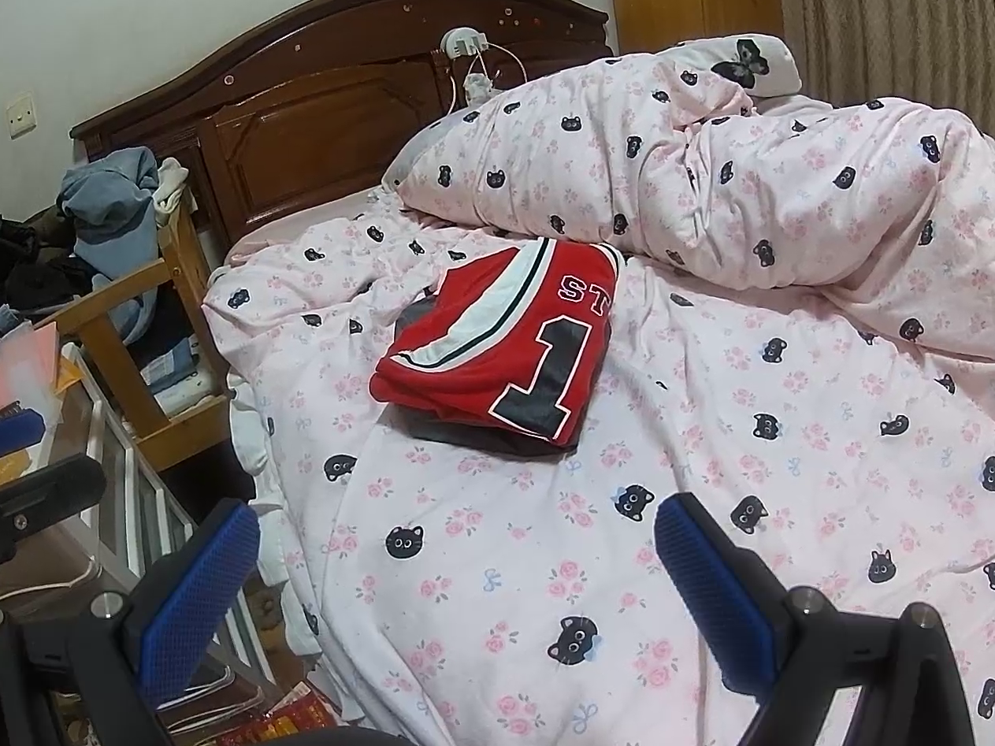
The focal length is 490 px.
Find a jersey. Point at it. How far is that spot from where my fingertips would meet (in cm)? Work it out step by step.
Where the fingertips would meet: pixel (462, 496), depth ≈ 12.9 cm
Jersey: pixel (510, 343), depth ≈ 41.5 cm
Forward = object depth − fingertip depth = 41.5 − 12.9 = 28.6 cm
Right of the fingertips ≈ 4.4 cm
Down from the fingertips ≈ -5.2 cm
Total distance = √(forward² + right² + down²) = √(28.6² + 4.4² + (-5.2)²) = 29.4 cm
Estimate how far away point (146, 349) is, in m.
0.780
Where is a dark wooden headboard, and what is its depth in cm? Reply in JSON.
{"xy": [296, 116], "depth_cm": 108.0}
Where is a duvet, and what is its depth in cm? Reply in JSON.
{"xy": [852, 339], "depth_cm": 38.8}
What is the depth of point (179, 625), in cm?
7.4
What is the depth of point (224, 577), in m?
0.096
